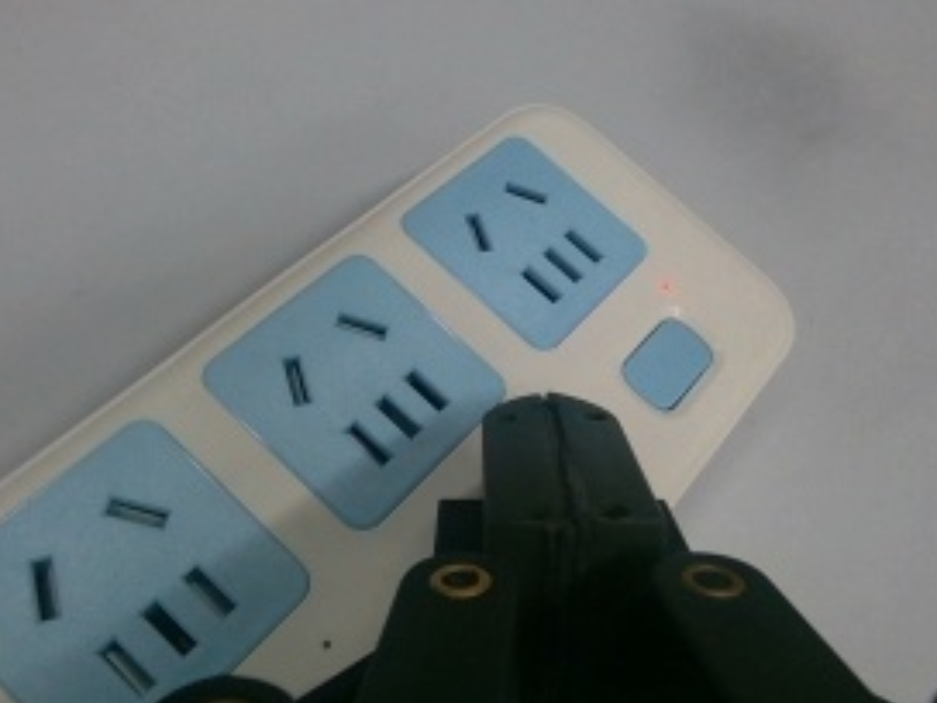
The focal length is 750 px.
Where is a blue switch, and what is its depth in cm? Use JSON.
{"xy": [666, 363], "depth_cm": 12.9}
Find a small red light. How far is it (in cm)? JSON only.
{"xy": [673, 311], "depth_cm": 13.4}
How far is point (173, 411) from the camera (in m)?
0.10
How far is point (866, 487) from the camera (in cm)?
16.5
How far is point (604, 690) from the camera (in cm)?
8.1
